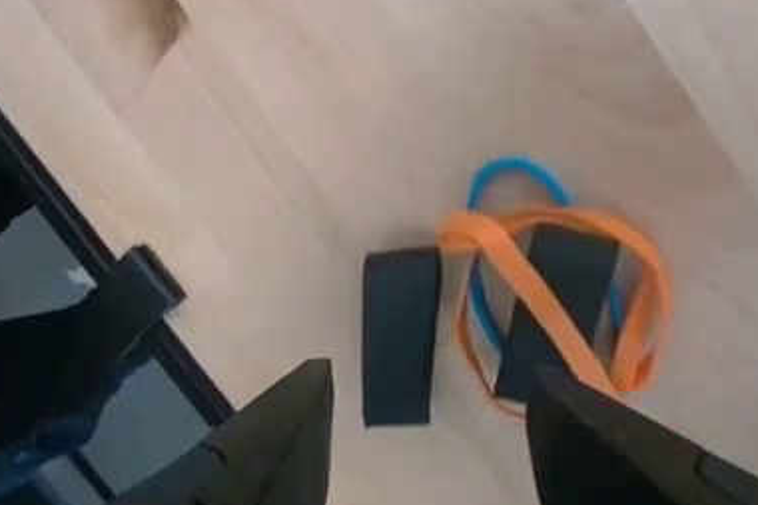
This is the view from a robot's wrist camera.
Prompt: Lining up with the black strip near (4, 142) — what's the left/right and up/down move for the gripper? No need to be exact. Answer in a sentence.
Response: Shift 0.15 m left and 0.02 m up.

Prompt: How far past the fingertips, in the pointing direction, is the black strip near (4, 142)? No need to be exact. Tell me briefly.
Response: Something like 0.15 m.

